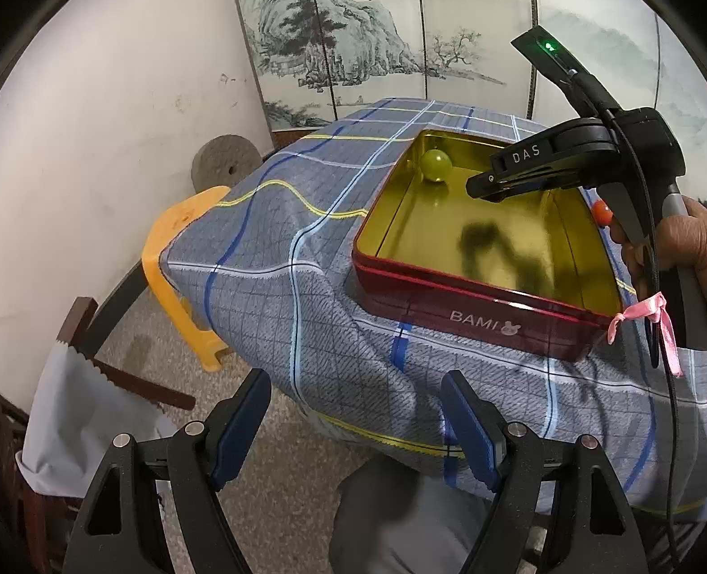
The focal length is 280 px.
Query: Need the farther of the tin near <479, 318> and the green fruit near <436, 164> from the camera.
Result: green fruit
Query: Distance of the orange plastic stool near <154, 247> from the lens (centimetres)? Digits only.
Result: 58.1
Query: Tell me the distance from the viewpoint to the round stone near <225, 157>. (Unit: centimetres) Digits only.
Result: 131.2
